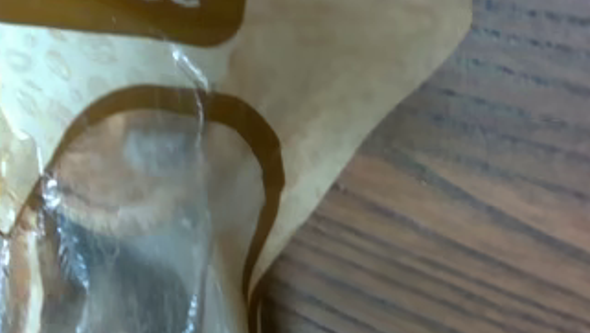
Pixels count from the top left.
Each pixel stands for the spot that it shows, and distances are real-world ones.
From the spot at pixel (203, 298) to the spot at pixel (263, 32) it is 5.9 cm.
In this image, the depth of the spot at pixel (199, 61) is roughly 11.7 cm.
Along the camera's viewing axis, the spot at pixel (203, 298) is 13.1 cm out.
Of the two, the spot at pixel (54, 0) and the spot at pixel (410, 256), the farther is the spot at pixel (410, 256).
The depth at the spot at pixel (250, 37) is 12.1 cm.
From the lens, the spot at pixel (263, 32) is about 12.3 cm away.
